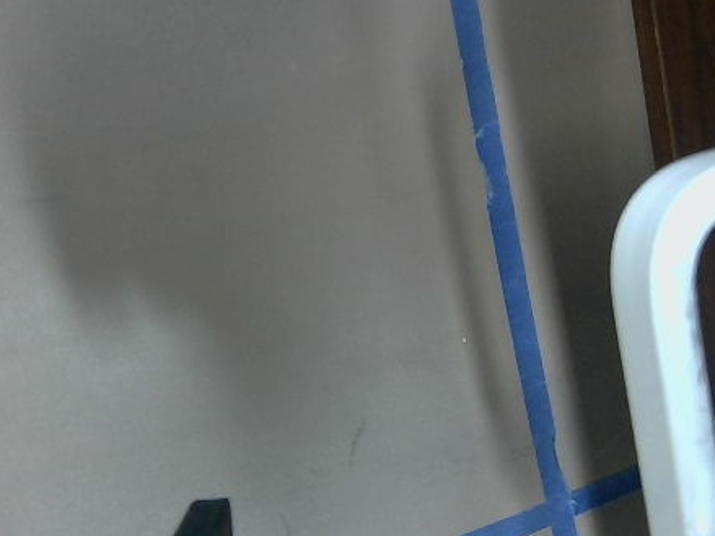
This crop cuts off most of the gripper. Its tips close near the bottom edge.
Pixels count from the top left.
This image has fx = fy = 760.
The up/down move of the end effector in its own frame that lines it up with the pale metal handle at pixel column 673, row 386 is 0.030m up.
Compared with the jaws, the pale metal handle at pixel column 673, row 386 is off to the right.
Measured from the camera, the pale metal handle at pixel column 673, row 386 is 0.148m away.
